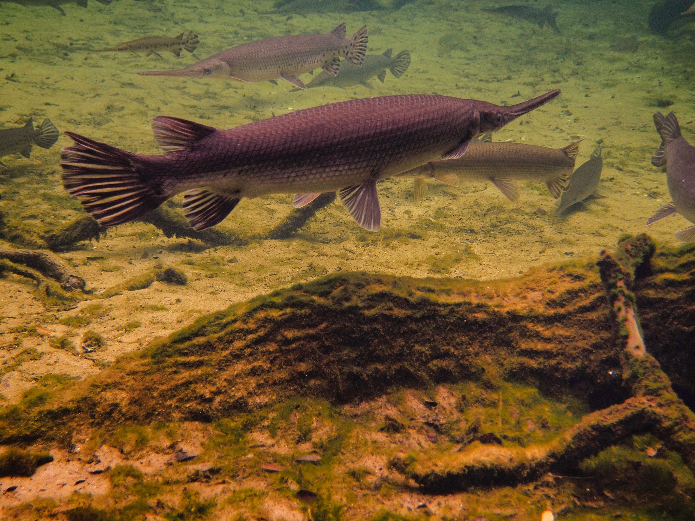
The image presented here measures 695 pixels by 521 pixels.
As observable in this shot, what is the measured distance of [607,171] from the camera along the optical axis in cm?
859

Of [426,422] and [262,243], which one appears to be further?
[262,243]

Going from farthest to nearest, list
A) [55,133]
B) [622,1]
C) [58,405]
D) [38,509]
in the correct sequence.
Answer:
1. [622,1]
2. [55,133]
3. [58,405]
4. [38,509]

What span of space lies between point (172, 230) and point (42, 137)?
13.1 feet

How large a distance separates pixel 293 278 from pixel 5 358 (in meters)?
2.68

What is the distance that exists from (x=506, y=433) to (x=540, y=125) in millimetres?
10902

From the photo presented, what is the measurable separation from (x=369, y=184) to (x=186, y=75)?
297 inches

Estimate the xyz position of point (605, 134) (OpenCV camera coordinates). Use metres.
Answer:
(7.64, -3.71, 10.25)

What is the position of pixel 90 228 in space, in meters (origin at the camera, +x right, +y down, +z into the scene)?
(-3.53, -0.44, 4.77)

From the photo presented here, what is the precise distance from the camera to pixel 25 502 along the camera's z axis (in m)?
1.56

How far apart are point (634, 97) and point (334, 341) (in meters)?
15.5

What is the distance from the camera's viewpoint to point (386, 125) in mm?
2842

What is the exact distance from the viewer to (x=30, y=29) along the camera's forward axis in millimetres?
13984

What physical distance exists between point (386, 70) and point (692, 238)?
14.5m

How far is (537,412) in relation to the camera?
9.39 ft

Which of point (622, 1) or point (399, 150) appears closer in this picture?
point (399, 150)

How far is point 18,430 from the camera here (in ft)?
6.21

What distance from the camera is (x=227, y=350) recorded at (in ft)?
8.31

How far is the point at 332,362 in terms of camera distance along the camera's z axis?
8.86ft

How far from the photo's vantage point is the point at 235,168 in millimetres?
2508

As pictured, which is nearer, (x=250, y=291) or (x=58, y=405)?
(x=58, y=405)

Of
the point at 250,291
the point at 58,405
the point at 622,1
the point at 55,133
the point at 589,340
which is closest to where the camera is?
the point at 58,405

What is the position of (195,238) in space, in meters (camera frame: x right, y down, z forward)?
(-2.41, -0.35, 5.50)
